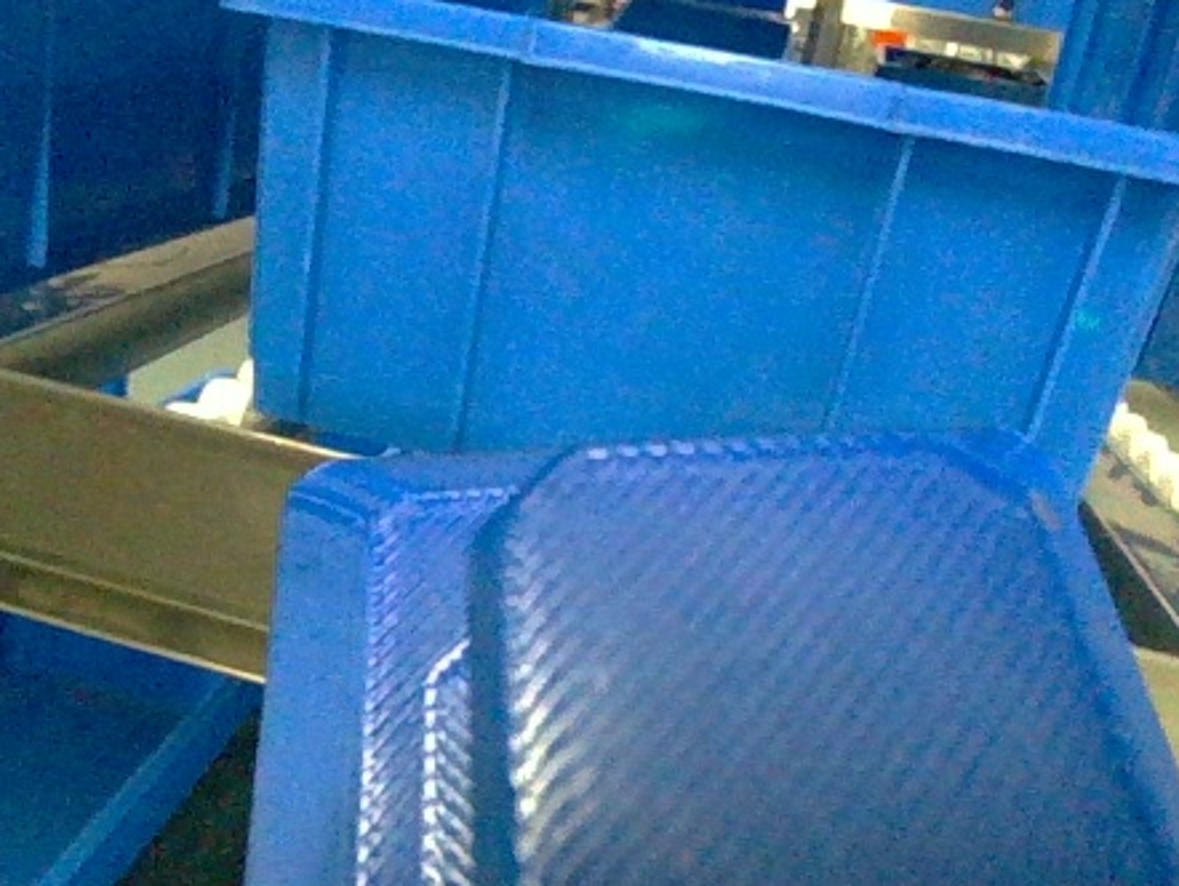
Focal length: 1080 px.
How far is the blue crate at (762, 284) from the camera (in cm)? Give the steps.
Real size ~ 31.6 cm
Endpoints: (262, 197), (1137, 349)
Size in pixels = sqrt((1137 - 262)**2 + (349 - 197)**2) = 888 px
Depth = focal length * real size / size in pixels = 1080 * 31.6 / 888 = 38.4 cm
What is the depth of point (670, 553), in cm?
7.7
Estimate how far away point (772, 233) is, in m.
0.373
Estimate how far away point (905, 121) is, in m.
0.340
